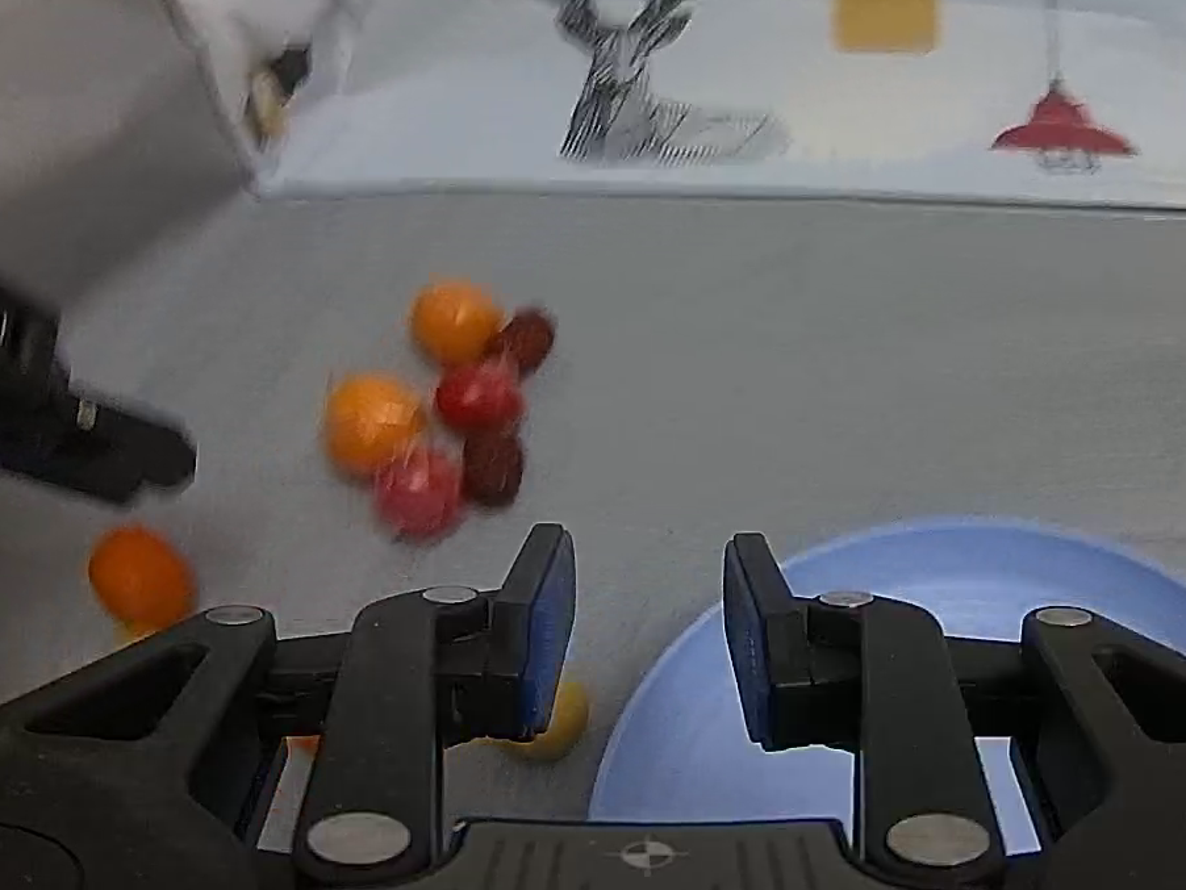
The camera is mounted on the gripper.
**Question:** The blue plate at (x=677, y=761) is where the orange at (x=371, y=417) has to end up. Which way does it move, left or right?
**Answer:** right

**Question:** Do you think the orange at (x=371, y=417) is too wide for the gripper fingers if they open to 2 centimeters? Yes or no?
**Answer:** yes

**Question:** Moving the blue plate at (x=677, y=761) toward the orange at (x=371, y=417): up or down, as seen in the picture?
**Answer:** up

